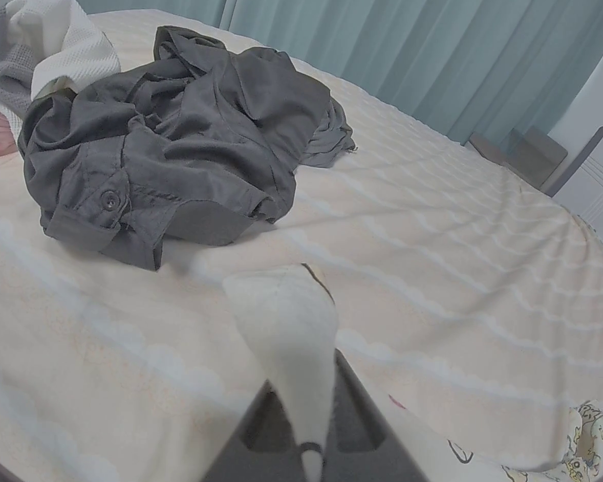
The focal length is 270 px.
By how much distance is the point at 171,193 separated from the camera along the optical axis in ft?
0.55

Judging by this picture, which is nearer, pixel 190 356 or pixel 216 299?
pixel 190 356

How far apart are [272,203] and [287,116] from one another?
0.15 metres

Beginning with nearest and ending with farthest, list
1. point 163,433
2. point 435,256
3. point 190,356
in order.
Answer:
point 163,433 → point 190,356 → point 435,256

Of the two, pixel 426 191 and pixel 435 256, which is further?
pixel 426 191

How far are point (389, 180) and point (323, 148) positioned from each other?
0.448 ft

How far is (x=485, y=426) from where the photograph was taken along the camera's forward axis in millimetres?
181

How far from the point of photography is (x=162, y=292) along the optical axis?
175 millimetres

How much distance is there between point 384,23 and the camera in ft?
2.88

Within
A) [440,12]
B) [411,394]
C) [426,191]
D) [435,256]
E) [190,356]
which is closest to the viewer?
[190,356]

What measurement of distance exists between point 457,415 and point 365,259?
171mm

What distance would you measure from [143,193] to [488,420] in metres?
0.34

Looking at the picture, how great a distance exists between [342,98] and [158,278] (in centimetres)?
68.4

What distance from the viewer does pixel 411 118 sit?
85.0 cm

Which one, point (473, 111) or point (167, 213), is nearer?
point (167, 213)

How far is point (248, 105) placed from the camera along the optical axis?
10.83 inches

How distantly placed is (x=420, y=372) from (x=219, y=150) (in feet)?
0.84

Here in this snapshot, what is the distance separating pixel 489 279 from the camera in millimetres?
326

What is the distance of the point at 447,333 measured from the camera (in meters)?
0.24

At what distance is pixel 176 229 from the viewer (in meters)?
0.18

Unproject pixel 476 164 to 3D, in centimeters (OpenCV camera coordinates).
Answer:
(59.5, -24.8, 76.8)

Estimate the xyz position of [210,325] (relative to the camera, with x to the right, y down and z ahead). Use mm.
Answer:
(-62, 58, 173)

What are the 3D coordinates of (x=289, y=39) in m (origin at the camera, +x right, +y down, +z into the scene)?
(-0.062, -0.909, 0.997)
